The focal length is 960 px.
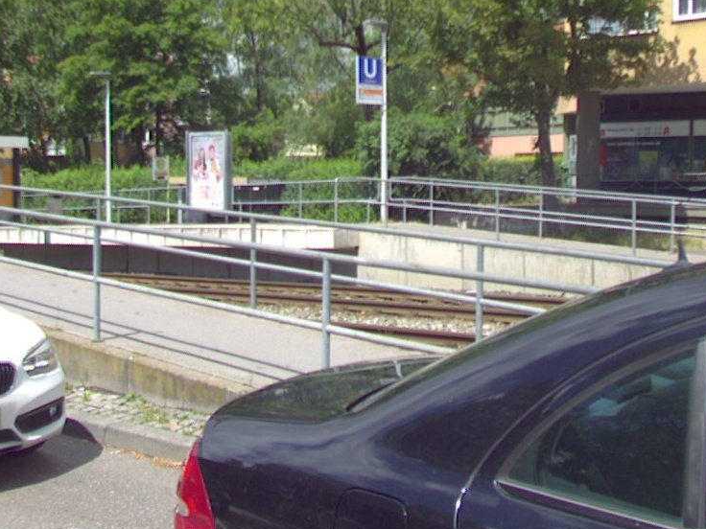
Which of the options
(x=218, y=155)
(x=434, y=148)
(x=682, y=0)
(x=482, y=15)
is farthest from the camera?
(x=434, y=148)

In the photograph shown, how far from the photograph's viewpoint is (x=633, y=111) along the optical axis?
3127cm

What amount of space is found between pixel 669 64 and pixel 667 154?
4784 mm

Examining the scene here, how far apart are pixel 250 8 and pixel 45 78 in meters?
21.8

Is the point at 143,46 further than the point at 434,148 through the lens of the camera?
Yes

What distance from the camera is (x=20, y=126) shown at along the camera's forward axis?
52.8m

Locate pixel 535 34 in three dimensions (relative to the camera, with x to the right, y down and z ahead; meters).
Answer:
(4.52, -5.55, 23.59)

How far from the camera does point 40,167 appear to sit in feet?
182

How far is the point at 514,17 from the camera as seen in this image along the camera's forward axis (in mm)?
25031

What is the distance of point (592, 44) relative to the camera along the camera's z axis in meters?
23.9

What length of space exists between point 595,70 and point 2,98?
37.3 metres

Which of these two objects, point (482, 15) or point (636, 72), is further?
point (636, 72)

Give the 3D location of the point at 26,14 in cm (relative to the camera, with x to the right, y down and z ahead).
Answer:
(-1795, -1330, 5113)

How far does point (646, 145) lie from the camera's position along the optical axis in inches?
1216

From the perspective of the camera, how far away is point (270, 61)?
6450 cm

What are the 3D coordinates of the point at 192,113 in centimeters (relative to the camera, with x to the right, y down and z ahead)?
(-871, -794, 5104)

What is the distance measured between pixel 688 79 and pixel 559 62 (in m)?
3.61

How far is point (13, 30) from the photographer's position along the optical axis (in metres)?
50.2

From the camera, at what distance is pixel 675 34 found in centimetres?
2657

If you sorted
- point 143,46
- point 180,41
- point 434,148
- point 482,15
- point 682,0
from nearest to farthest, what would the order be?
1. point 482,15
2. point 682,0
3. point 434,148
4. point 143,46
5. point 180,41

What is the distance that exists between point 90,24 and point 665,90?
121 ft

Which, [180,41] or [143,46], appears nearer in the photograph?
[143,46]

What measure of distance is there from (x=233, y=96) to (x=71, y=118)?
9179mm
